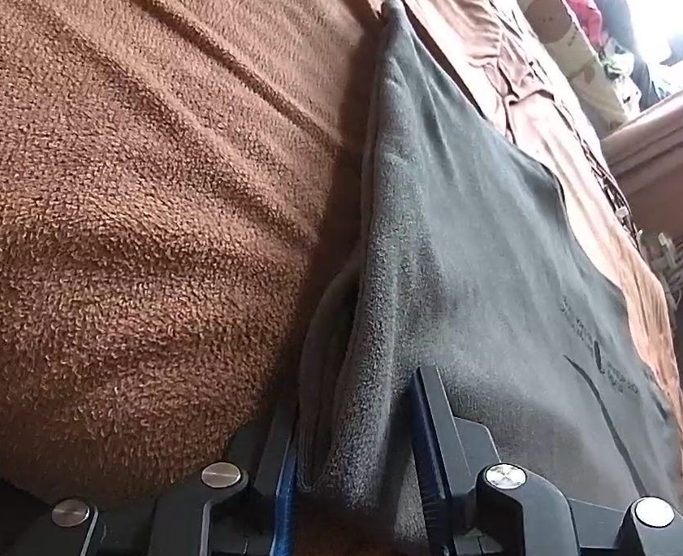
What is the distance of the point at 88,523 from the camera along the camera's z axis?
0.217ft

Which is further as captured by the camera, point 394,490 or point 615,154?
point 615,154

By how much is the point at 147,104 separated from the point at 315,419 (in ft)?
0.290

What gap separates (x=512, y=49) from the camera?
0.699 meters

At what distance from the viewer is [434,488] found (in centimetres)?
8.3

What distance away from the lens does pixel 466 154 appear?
0.908 feet

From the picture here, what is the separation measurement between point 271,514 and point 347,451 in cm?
2.7

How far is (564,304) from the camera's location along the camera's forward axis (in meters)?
0.312

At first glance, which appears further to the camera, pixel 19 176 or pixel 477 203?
pixel 477 203

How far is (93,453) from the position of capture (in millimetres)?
83

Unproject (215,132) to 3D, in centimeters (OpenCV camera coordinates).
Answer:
(-3.7, -4.2, 13.7)

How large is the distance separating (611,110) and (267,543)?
6.626 ft

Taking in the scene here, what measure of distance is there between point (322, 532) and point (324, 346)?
1.86 inches

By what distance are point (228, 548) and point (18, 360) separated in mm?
49

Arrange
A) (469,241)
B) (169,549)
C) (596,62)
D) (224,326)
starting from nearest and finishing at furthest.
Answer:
(169,549), (224,326), (469,241), (596,62)

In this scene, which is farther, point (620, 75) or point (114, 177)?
point (620, 75)

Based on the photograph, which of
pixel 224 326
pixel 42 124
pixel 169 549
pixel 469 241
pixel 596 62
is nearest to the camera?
pixel 169 549

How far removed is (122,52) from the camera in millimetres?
117

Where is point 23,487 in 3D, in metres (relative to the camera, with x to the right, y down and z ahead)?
(-0.063, 0.042, 0.078)

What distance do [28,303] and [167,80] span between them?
0.258 feet

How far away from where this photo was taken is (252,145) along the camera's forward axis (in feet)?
0.481

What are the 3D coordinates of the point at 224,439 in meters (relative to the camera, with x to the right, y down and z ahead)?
(-0.025, 0.035, 0.103)

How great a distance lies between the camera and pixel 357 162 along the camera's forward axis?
195mm
